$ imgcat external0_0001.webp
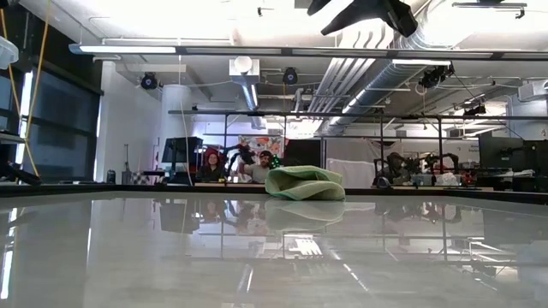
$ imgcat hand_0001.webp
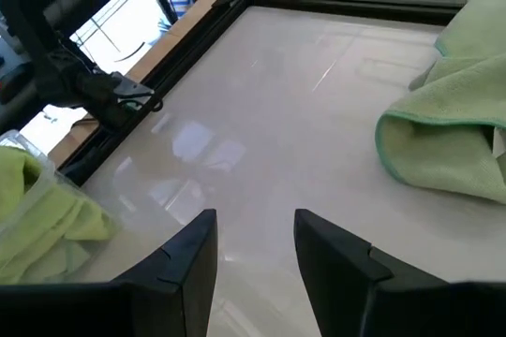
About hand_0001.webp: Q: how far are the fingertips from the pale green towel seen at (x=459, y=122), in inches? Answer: 10.8
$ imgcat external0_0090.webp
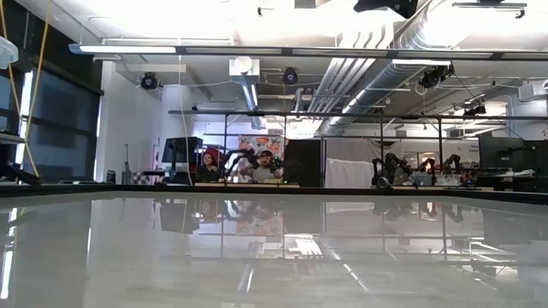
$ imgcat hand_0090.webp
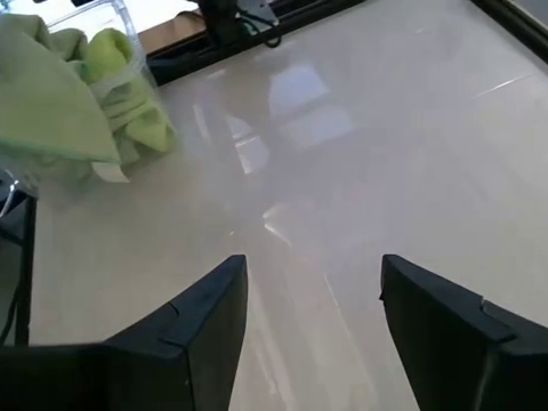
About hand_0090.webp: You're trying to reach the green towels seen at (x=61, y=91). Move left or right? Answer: left
